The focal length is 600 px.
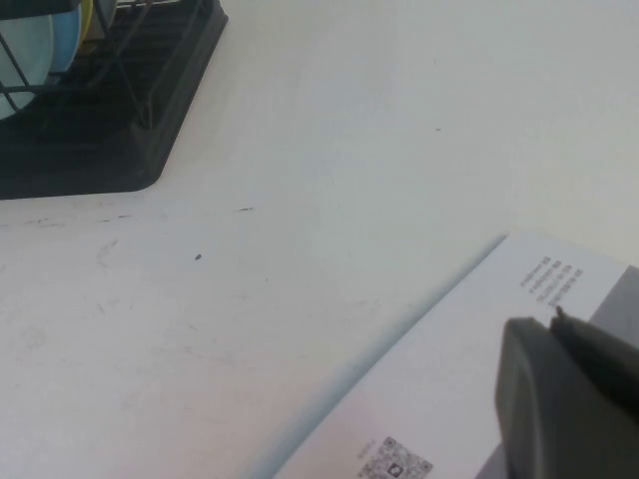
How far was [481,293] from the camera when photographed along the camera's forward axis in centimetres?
29.2

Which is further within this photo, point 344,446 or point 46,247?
point 46,247

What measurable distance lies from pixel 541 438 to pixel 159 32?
0.522 metres

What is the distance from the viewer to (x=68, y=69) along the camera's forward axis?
0.463 metres

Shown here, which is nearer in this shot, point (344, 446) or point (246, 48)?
point (344, 446)

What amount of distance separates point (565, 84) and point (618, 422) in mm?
410

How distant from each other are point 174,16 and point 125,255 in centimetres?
28.7

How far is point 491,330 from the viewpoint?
0.899 ft

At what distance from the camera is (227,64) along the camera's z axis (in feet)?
1.793

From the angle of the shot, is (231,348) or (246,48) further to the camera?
(246,48)

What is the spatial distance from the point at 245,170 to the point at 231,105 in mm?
97

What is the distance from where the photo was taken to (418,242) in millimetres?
330

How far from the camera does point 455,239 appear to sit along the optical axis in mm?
328

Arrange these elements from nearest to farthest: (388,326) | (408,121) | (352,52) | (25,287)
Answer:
(388,326), (25,287), (408,121), (352,52)

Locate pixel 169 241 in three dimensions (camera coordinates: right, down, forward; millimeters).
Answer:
(-85, -3, 362)

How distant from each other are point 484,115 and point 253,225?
18.2cm

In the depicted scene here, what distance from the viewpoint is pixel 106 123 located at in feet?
1.319

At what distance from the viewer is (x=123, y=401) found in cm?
27.9

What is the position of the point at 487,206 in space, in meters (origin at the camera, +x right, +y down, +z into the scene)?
(0.101, -0.023, 0.346)

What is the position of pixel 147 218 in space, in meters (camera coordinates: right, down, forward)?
(-0.104, -0.018, 0.384)

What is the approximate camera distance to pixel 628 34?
0.478 m

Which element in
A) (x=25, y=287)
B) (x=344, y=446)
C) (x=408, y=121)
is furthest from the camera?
(x=408, y=121)

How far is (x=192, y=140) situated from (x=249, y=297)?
7.07 inches
